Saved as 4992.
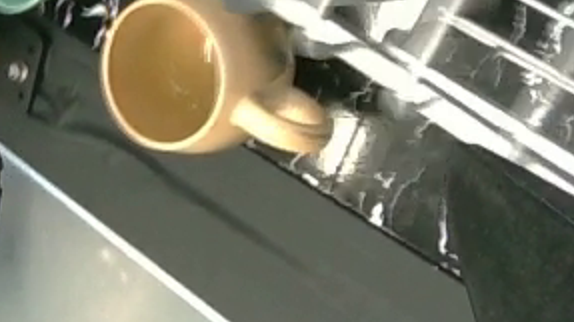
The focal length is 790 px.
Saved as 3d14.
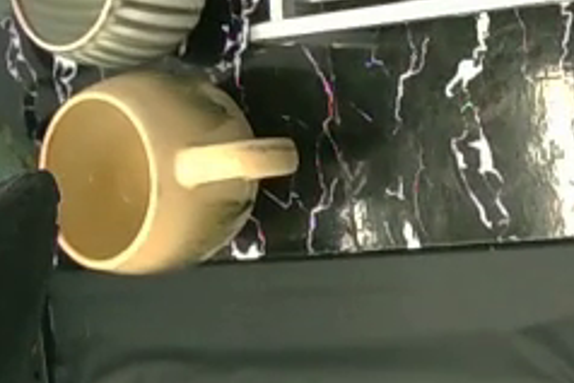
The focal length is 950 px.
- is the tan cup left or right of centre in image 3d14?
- Left
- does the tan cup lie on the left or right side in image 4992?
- Left
